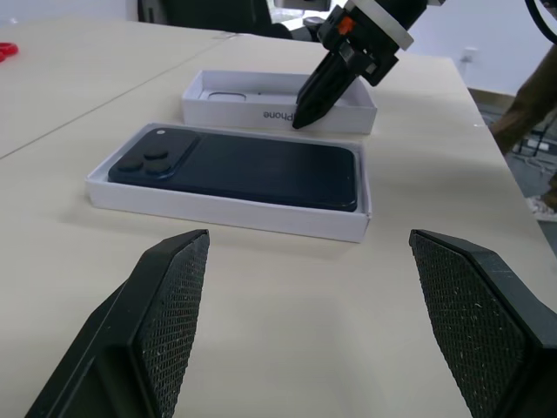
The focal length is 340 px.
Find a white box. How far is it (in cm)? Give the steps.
Pixel: (300, 221)
Edge pixels: (105, 160), (369, 193)
Size in pixels = √((369 − 105)² + (193 − 160)²) = 266 px
Physical size ≈ 17.4 cm
Depth = focal length × physical size / size in pixels = 340 × 17.4 / 266 = 22.2 cm
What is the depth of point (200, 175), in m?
0.215
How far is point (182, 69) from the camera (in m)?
0.471
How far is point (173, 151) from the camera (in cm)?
23.3
